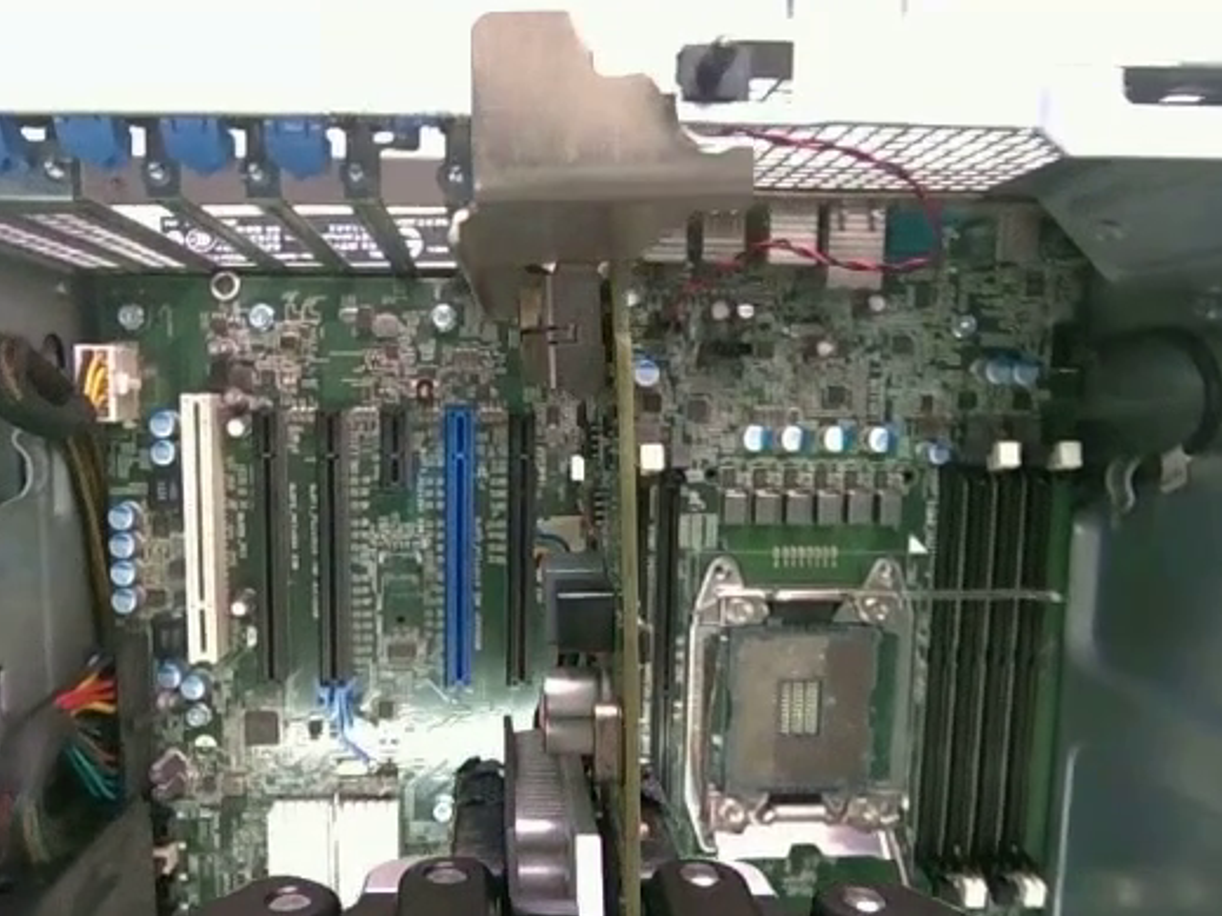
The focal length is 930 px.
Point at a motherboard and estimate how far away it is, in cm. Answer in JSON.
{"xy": [363, 483], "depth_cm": 30.4}
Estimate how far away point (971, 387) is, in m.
0.305
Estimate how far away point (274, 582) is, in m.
0.304
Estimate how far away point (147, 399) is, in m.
0.299
